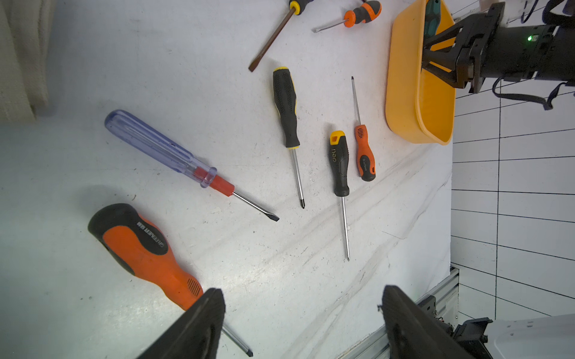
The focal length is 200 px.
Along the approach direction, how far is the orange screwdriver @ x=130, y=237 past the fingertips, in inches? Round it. ~2 inches.
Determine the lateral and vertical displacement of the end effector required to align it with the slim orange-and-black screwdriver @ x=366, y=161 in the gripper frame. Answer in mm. Right by 110 millimetres / down by 30 millimetres.
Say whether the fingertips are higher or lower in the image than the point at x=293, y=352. Higher.
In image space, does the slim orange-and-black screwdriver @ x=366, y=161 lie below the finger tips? No.
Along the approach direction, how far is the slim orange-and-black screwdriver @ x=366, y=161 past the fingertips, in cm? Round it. ~23 centimetres.
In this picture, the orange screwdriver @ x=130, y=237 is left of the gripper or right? Left.
